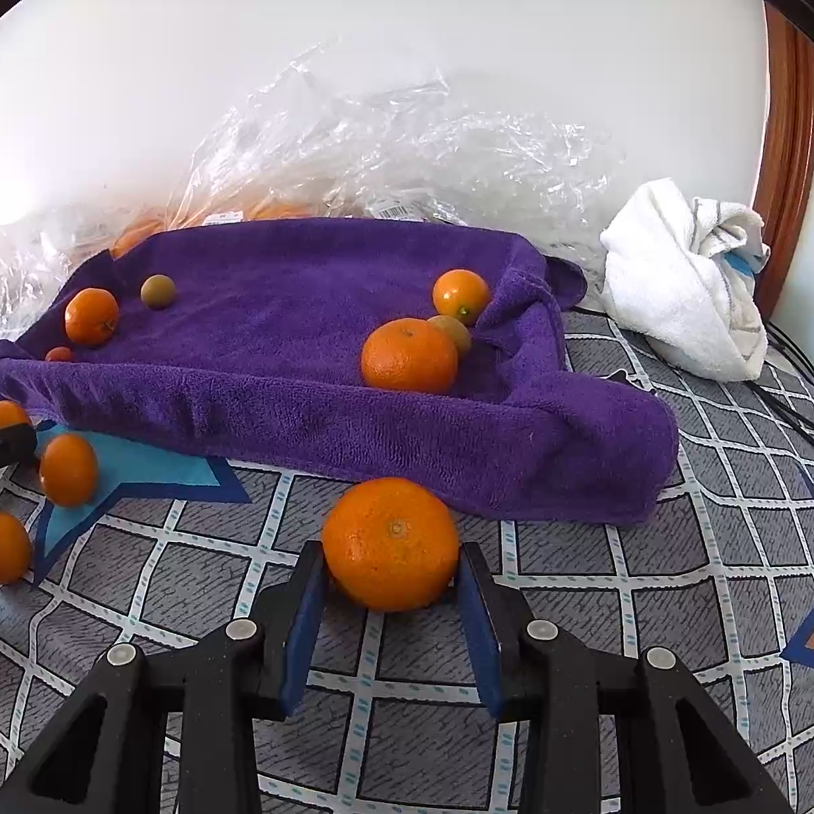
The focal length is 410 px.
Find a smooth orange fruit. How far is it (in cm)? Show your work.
Pixel: (407, 352)
Edge pixels: (362, 350), (457, 359)
Apparent span = sqrt((457 - 362)**2 + (359 - 350)**2) = 95 px
Real span ~ 4.1 cm
Distance = focal length * real span / apparent span = 410 * 4.1 / 95 = 17.7 cm
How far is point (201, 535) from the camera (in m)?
0.138
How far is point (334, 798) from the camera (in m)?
0.080
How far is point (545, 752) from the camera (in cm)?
4.5
